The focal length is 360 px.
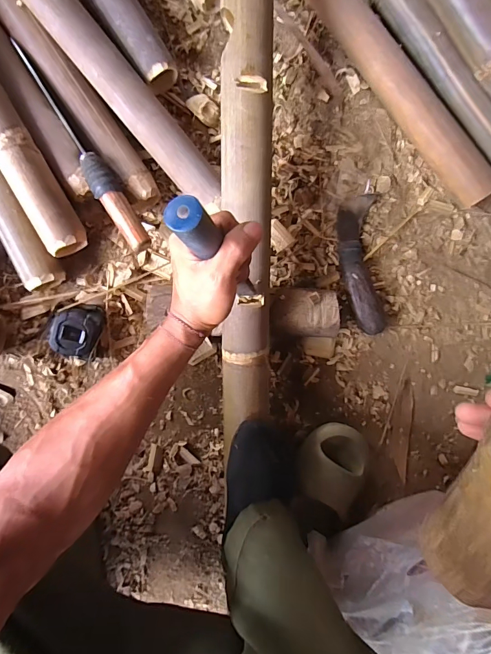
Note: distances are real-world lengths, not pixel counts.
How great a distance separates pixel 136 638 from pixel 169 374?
24.1 cm

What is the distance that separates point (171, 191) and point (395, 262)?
364 mm

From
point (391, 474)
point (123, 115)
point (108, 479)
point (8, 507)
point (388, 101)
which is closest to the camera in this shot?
point (8, 507)

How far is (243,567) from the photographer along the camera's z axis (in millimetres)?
379

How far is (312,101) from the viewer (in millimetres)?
539

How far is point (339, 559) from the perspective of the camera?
522mm

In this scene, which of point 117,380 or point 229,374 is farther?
point 229,374

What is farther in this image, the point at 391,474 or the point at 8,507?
the point at 391,474

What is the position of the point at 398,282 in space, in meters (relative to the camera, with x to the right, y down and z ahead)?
(0.242, -0.072, 0.574)

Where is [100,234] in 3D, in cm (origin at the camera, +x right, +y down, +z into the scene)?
(-21.6, -13.9, 53.3)

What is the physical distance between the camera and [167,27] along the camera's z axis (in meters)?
0.520

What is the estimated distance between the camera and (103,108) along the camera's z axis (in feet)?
1.572

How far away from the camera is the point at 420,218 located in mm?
569

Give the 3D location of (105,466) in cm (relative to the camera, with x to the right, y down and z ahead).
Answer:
(-11.1, 11.0, 29.4)

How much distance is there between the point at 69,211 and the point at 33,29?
249mm

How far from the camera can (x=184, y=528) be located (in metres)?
0.586

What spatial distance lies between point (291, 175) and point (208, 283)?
0.341m

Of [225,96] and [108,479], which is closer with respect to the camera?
[108,479]

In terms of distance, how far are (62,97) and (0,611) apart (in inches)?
21.35

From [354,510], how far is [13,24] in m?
0.847

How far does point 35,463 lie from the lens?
275 mm

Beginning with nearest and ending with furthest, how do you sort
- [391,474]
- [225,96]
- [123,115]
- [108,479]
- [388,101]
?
[108,479]
[225,96]
[123,115]
[388,101]
[391,474]

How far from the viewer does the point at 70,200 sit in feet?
1.604
